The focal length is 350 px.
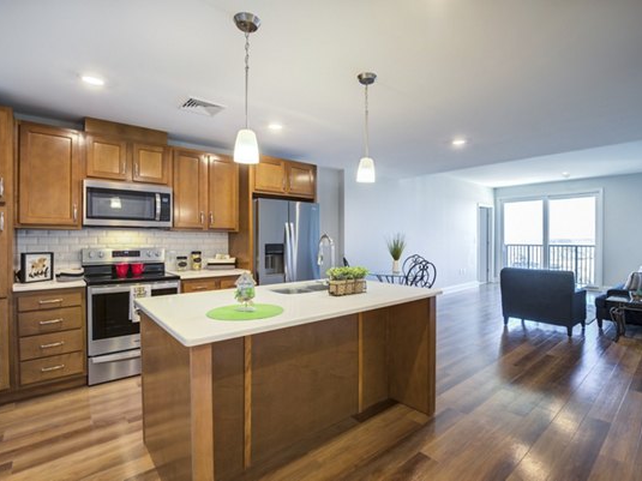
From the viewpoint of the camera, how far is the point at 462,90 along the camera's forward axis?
8.42 feet

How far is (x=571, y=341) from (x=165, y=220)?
15.5 feet

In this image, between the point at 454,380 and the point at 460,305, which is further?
the point at 460,305

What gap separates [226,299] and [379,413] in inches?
53.2

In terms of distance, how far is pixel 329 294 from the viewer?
2.33 meters

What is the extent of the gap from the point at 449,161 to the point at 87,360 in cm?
480

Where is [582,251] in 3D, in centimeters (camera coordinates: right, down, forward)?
(579, 24, 749)

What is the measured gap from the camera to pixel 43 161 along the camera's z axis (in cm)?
303

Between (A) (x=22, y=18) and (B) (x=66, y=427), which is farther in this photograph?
(B) (x=66, y=427)

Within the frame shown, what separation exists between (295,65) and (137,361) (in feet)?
9.49

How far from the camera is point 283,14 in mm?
1745

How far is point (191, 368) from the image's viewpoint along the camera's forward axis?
1.47m

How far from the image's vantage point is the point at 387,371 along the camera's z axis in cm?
265

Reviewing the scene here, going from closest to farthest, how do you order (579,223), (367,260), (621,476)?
(621,476), (367,260), (579,223)

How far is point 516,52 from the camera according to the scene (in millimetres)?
2028

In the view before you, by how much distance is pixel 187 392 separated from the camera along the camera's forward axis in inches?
60.6

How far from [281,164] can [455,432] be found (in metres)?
3.26

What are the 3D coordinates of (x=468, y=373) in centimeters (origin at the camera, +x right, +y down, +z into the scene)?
(134, 121, 312)

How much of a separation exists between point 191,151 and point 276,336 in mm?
2549

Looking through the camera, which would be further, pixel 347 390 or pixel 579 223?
pixel 579 223

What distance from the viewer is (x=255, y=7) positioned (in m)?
1.69

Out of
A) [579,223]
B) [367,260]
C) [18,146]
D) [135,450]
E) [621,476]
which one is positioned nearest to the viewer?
[621,476]

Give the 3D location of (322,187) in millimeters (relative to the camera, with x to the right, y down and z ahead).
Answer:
(27, -821, 5437)
